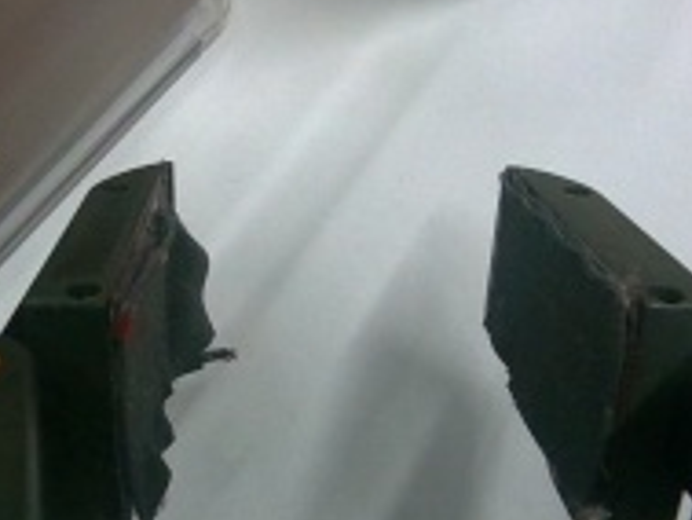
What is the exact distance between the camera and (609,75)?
0.508ft

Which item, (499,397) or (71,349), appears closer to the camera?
(71,349)

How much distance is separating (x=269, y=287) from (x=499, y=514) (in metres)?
0.05

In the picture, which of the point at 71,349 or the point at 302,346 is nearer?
the point at 71,349

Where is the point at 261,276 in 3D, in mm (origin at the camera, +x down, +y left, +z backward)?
(2, 14, -125)

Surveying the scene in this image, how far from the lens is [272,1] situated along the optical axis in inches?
6.16

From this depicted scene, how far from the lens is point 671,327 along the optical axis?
71 mm

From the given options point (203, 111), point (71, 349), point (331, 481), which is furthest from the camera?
point (203, 111)

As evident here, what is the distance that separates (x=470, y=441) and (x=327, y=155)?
0.175 feet

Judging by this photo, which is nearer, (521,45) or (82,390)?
(82,390)

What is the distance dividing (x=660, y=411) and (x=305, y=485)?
5.2 cm

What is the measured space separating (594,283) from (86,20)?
0.263 ft

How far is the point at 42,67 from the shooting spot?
108 mm

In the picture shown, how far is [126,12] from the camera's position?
4.75 inches

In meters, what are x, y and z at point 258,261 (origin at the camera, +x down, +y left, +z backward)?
(0.000, 0.014, -0.127)

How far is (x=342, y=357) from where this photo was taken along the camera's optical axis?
120 mm

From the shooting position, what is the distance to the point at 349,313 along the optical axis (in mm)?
124

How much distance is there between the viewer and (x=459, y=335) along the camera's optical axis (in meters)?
0.12

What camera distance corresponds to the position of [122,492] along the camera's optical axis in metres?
0.07

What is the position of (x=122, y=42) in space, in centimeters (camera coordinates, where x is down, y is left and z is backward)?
(-3.5, 3.6, -12.4)

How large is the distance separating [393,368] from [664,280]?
52 millimetres

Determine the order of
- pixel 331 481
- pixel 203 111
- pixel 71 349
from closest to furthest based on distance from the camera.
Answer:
1. pixel 71 349
2. pixel 331 481
3. pixel 203 111

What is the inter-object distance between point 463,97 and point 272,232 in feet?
0.15
